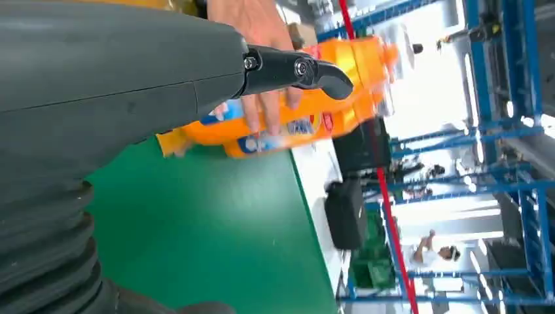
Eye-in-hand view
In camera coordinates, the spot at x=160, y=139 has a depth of 0.360 metres.
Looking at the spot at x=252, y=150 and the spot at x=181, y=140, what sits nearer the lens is the spot at x=181, y=140.
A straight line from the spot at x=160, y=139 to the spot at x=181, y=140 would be 0.036 metres long.
